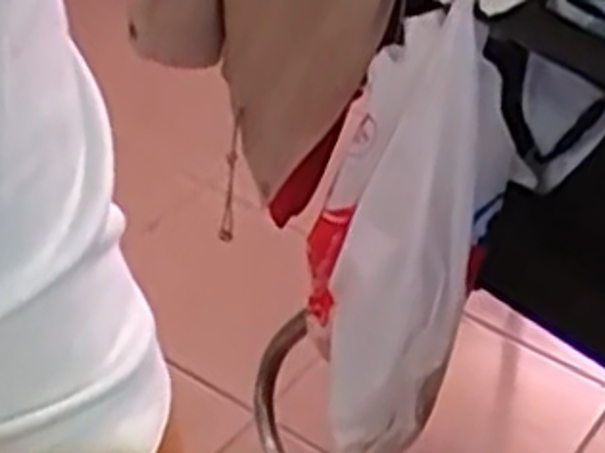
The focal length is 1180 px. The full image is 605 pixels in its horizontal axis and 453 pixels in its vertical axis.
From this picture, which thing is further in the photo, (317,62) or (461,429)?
(461,429)

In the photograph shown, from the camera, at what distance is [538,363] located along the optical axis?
1.67m

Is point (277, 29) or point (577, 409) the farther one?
point (577, 409)

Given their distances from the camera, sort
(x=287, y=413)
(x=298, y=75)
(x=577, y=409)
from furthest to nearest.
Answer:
(x=577, y=409), (x=287, y=413), (x=298, y=75)

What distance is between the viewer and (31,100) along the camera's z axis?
0.24 meters

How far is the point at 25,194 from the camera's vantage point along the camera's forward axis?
0.23 meters

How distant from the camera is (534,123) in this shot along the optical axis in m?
1.04

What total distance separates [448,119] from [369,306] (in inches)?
6.50

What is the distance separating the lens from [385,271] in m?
0.97

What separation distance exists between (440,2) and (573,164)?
183 millimetres

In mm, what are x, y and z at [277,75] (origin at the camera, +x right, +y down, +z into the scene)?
(-22, -133, 1047)

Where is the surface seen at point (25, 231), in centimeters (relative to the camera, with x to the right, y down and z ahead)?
(-5.6, 0.1, 23.6)

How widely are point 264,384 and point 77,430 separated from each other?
1.10 m

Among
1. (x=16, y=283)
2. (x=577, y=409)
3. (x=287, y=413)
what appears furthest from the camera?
(x=577, y=409)

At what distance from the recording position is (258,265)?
4.239 feet

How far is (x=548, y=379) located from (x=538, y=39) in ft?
2.75

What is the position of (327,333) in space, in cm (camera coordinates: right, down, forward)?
(2.2, 9.4, 104.6)

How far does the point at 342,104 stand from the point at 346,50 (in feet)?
0.18

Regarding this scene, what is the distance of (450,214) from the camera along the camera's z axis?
947 millimetres

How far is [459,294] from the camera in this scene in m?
0.94

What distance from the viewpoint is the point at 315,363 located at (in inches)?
51.36

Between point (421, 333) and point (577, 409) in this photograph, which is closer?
point (421, 333)

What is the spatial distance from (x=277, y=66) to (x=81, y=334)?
792mm
